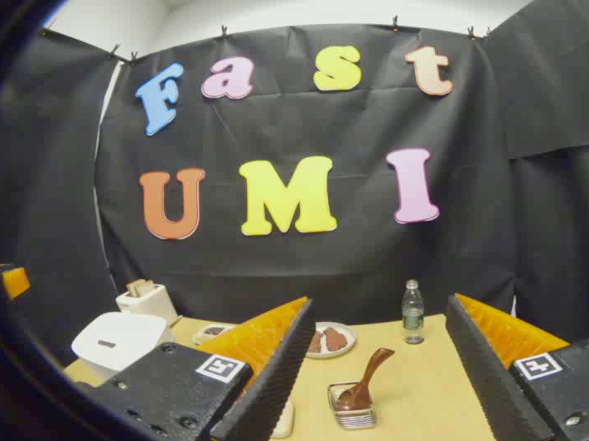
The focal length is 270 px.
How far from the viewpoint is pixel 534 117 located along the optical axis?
0.580 m

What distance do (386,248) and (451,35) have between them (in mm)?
1146

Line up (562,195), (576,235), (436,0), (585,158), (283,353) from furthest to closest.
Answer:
1. (436,0)
2. (562,195)
3. (576,235)
4. (585,158)
5. (283,353)

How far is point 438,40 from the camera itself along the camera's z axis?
0.792 metres

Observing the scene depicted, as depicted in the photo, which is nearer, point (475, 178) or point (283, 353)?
point (283, 353)

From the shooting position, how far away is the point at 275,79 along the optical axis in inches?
36.51

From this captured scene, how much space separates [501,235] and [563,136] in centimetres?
50.5

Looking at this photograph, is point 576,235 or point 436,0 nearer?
point 576,235

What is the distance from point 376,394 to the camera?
46.1 centimetres

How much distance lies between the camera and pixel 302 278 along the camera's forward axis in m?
0.943

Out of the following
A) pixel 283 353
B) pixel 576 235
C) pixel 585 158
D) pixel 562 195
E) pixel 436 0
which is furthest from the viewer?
pixel 436 0

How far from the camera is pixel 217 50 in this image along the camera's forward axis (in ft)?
3.053

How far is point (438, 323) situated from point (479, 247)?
39.1cm

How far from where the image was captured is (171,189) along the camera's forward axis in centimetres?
99.4

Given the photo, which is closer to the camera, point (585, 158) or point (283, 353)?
point (283, 353)

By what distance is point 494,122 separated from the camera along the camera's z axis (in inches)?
30.15

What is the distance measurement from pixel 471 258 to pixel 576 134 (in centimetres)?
66.7

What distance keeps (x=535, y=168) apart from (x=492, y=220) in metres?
0.292

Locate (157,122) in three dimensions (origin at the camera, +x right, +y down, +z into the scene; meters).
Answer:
(-0.637, -0.440, 0.983)

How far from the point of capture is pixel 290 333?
115 mm

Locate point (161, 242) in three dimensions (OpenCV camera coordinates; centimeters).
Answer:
(-55.7, 11.2, 99.6)

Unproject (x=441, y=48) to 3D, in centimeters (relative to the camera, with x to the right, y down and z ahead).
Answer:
(57.8, -85.9, 79.3)

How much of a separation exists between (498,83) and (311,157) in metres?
0.878
